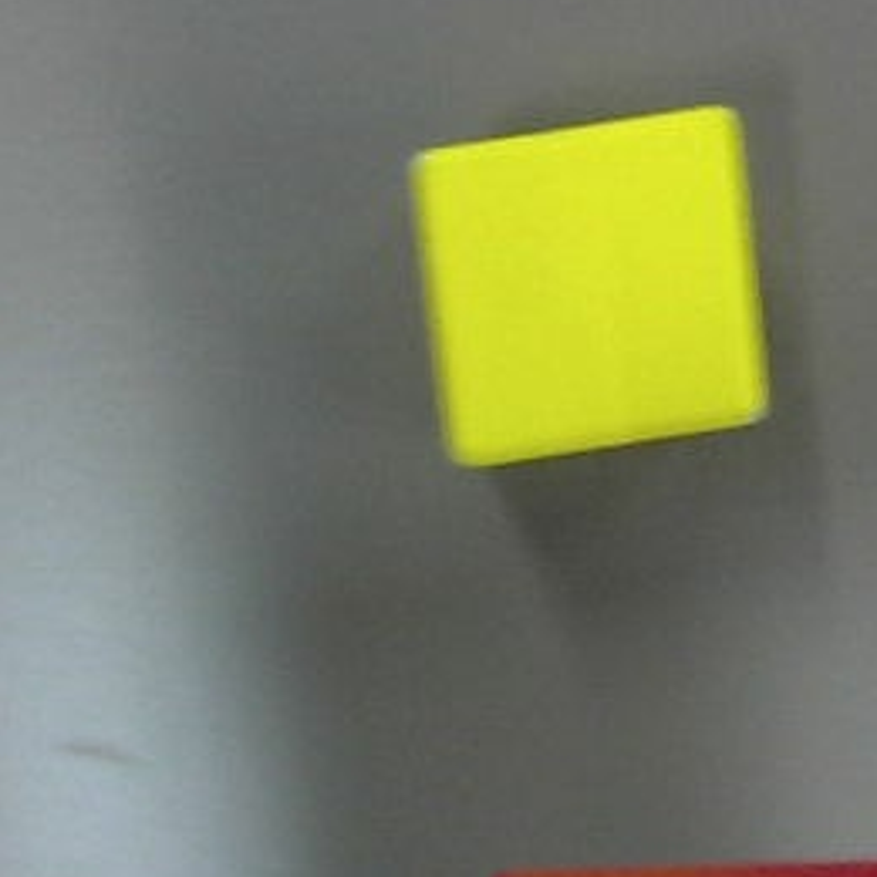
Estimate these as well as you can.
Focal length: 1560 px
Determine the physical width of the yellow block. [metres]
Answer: 0.051 m
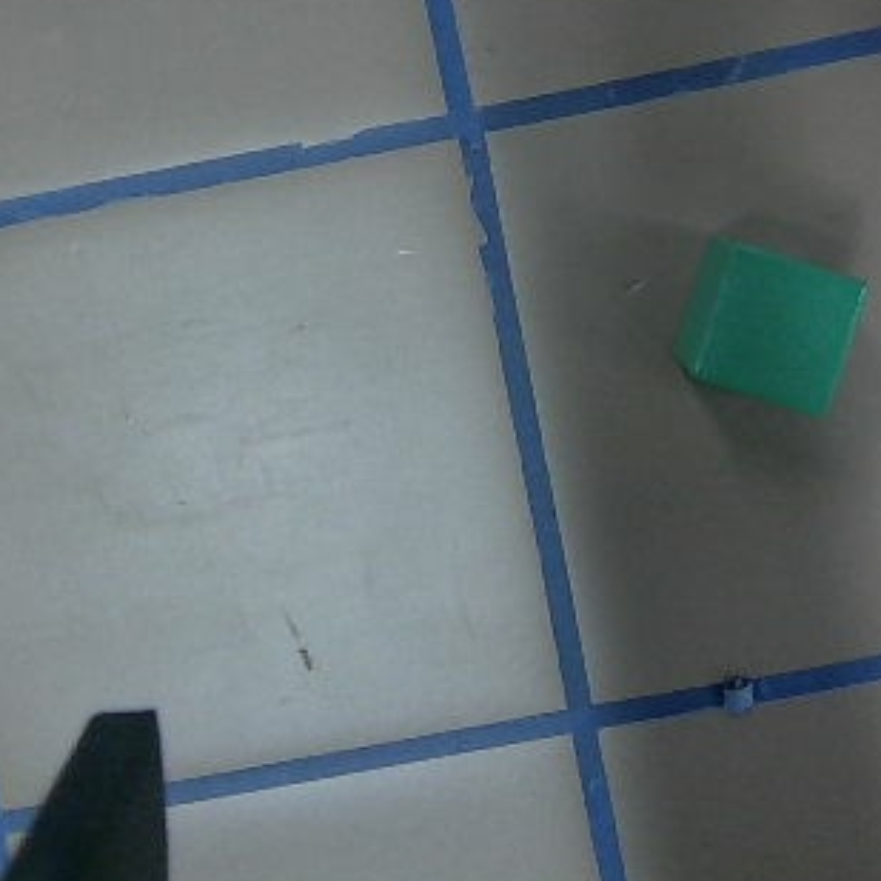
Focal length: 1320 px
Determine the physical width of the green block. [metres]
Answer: 0.056 m
